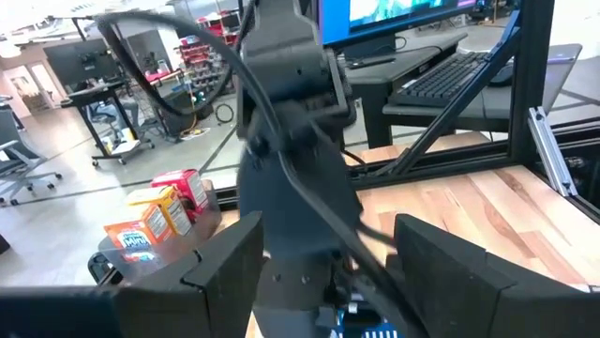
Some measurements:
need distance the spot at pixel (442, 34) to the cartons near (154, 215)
~1.225 m
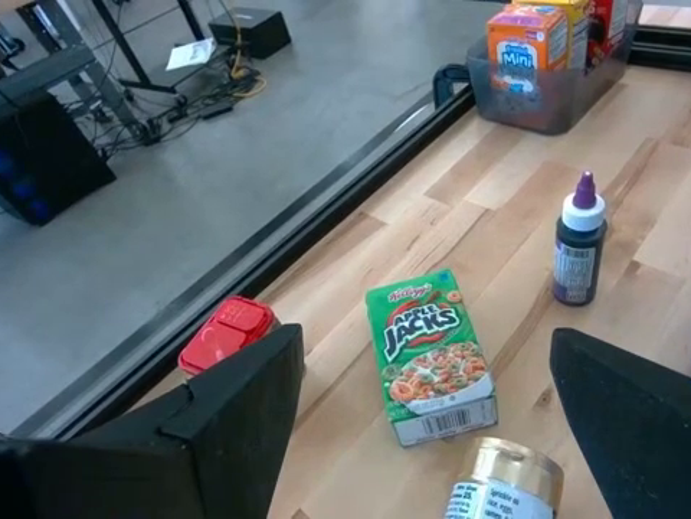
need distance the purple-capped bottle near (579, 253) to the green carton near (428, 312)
~0.118 m
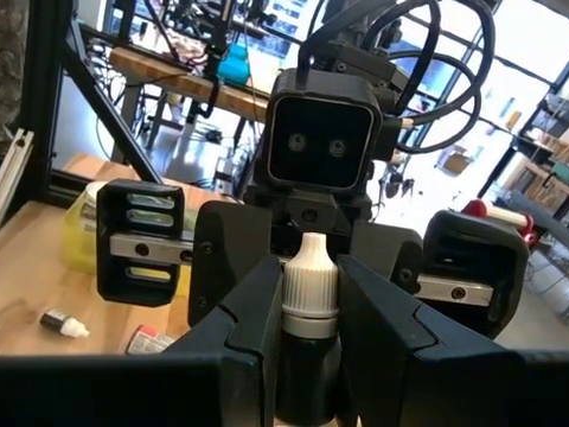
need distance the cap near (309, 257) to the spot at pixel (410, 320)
~0.032 m
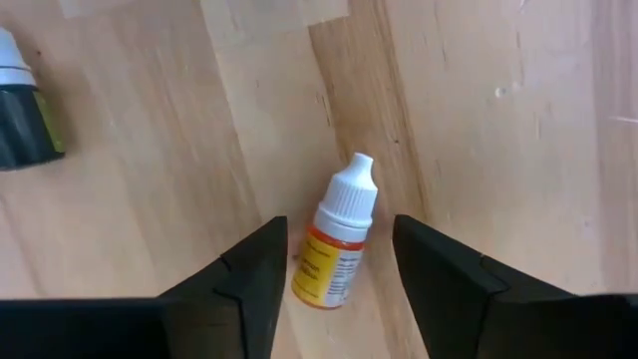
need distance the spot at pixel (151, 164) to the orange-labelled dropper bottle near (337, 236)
~0.068 m
